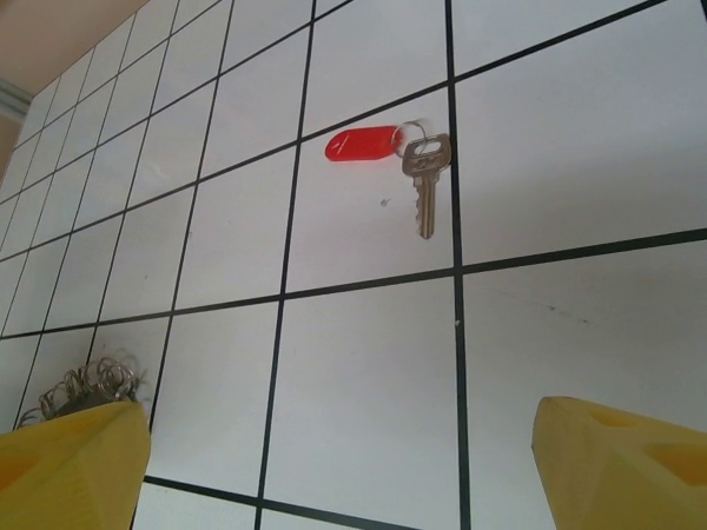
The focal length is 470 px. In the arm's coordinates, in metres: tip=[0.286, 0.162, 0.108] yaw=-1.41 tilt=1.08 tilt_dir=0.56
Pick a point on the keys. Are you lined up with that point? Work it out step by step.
Keys: at (427, 179)
Where the gripper would land if it went straight down: (504, 452)
Offset right in the picture ≈ -0.012 m
Offset up in the picture ≈ 0.119 m
Picture right, in the arm's axes = (cos(yaw), sin(yaw)) = (cos(-1.41), sin(-1.41)) = (0.160, -0.987)
Picture up, in the arm's axes = (-sin(yaw), cos(yaw)) = (0.987, 0.160)
Move = offset right · picture right + offset up · picture up = -0.012 · (0.160, -0.987) + 0.119 · (0.987, 0.160) = (0.116, 0.031) m
Goal = tip + move = (0.286, 0.162) + (0.116, 0.031) = (0.402, 0.193) m
Distance to move = √(0.116² + 0.031²) = 0.120 m
Lined up (within 0.02 m)? 0.120 ≥ 0.02, so no
